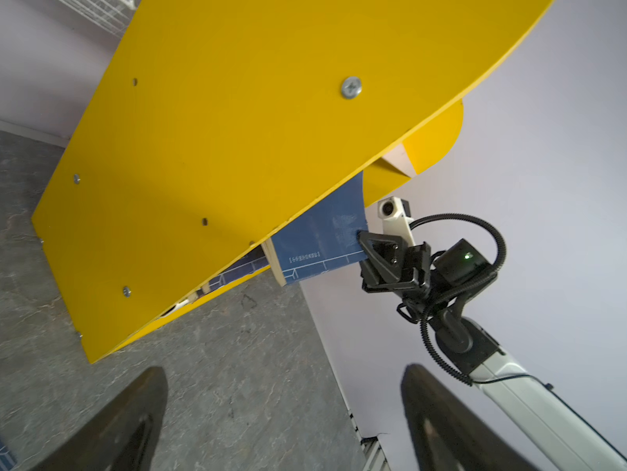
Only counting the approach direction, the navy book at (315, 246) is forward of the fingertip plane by 8.0 in.
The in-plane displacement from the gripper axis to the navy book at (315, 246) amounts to 1.8 in to the right and 2.5 in down.
